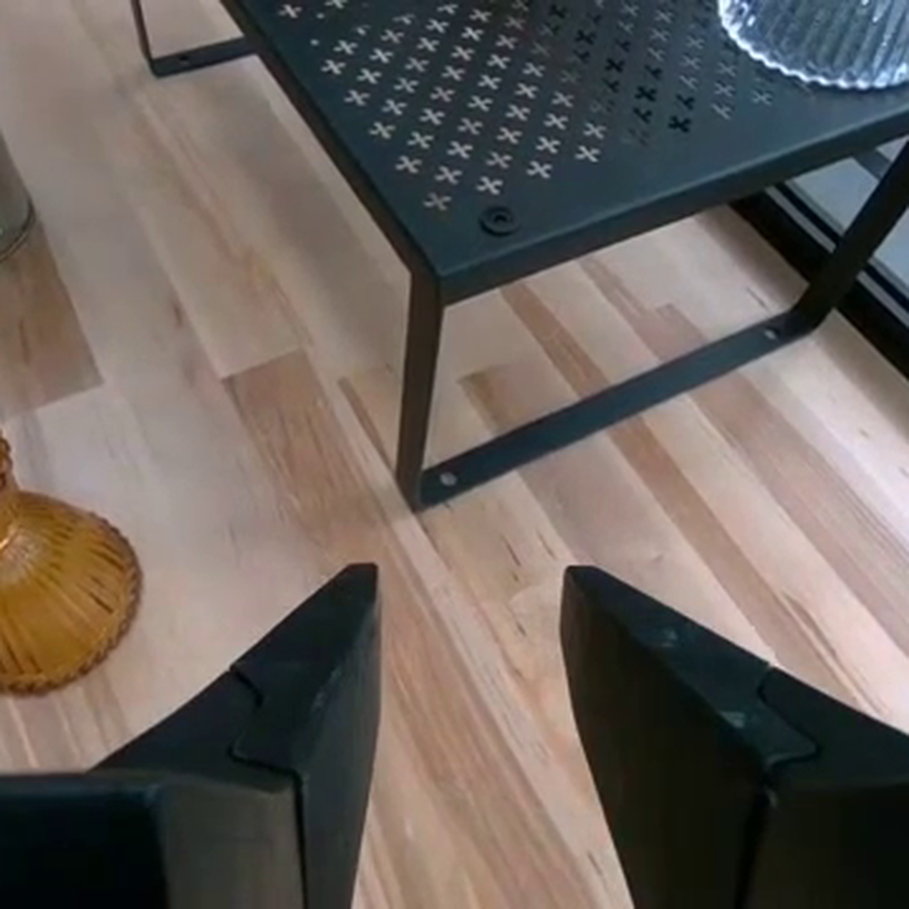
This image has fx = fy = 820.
Compute the depth of the ribbed bowl at 837,41 in camera coordinates. Answer in a sentence. By my estimate, the ribbed bowl at 837,41 is 24.6 cm from the camera.
Sideways adjustment for the ribbed bowl at 837,41? Answer in a sentence. Seen from the wrist camera, the ribbed bowl at 837,41 is offset from the fingertips by 11.9 cm right.
